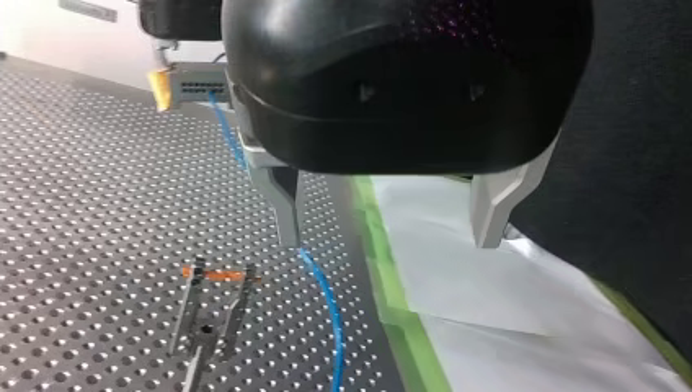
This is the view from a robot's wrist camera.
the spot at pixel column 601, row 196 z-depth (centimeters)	78.9
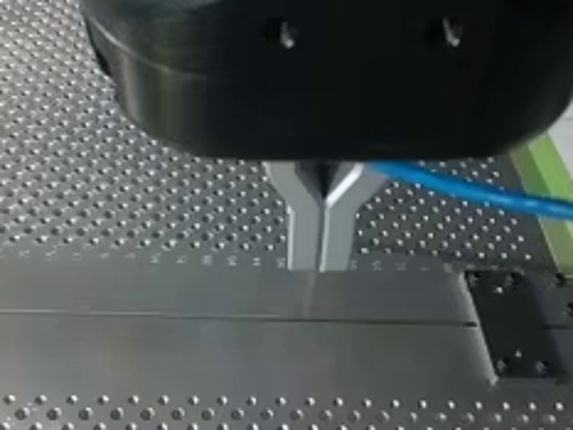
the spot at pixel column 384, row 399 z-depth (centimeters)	52.6
